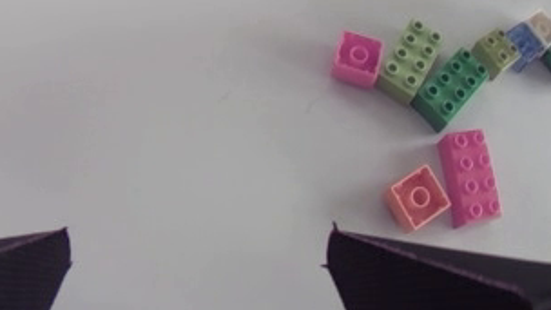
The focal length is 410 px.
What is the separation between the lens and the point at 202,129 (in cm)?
28.6

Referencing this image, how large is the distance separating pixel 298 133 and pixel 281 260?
0.087 metres

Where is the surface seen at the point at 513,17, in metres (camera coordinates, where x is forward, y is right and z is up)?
(0.327, 0.231, 0.122)

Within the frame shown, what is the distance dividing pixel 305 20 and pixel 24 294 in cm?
29.0

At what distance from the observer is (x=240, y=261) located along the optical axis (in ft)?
0.843

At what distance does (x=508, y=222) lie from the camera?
0.872ft

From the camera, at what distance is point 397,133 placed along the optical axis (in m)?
0.287

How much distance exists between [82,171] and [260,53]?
160 millimetres

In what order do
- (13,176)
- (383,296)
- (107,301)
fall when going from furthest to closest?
1. (13,176)
2. (107,301)
3. (383,296)

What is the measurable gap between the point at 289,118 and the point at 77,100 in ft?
0.541

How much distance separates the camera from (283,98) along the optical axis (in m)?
0.295

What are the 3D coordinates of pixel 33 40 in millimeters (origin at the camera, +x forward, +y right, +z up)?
(314, -215, 103)

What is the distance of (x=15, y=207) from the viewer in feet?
0.864

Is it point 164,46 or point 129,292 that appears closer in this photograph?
point 129,292

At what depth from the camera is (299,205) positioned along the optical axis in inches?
10.60

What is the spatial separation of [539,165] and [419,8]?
6.46 inches

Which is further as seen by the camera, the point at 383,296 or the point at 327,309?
the point at 327,309

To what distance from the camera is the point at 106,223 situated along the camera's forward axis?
0.262 metres

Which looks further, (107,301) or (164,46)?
(164,46)

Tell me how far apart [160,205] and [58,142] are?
98 millimetres

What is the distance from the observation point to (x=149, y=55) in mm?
307

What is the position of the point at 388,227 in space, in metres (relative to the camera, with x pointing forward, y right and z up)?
(0.265, 0.076, -0.048)

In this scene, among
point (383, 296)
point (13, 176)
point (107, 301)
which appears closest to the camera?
point (383, 296)
